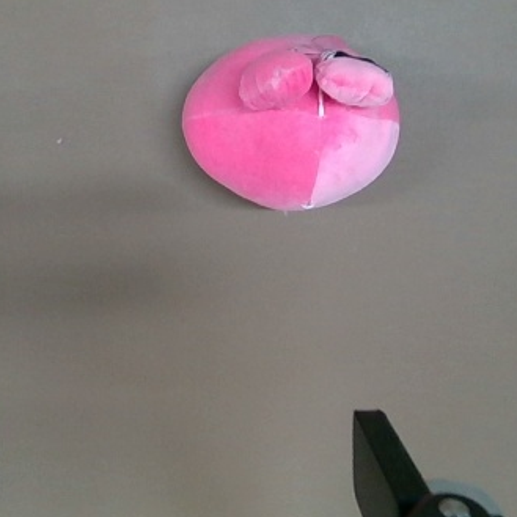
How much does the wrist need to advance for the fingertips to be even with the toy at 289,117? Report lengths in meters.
around 0.300 m
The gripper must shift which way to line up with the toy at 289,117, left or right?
right
